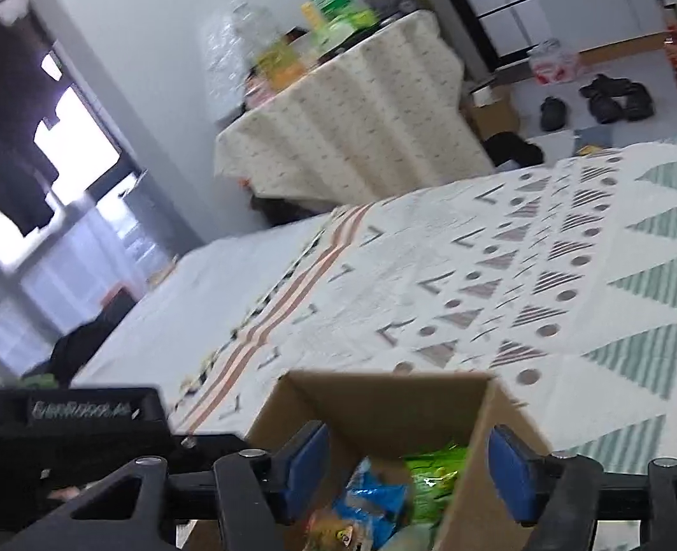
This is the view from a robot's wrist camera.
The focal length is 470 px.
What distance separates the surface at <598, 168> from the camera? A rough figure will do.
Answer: Approximately 0.46 m.
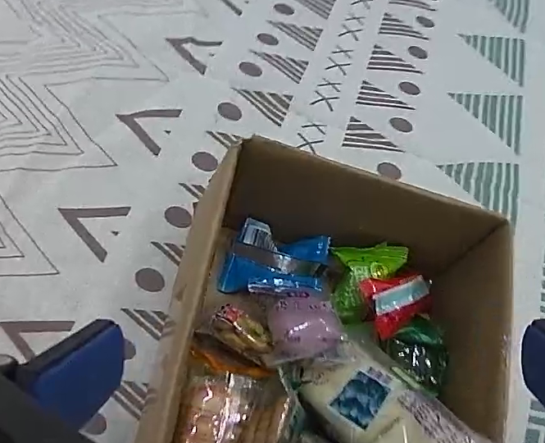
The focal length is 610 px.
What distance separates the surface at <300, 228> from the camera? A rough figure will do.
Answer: Approximately 0.34 m.
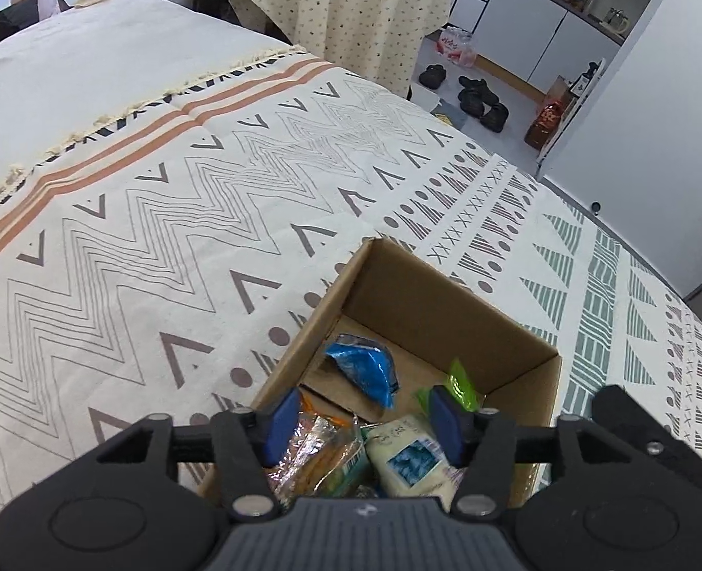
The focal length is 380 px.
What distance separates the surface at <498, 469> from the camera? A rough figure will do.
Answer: Approximately 0.07 m.
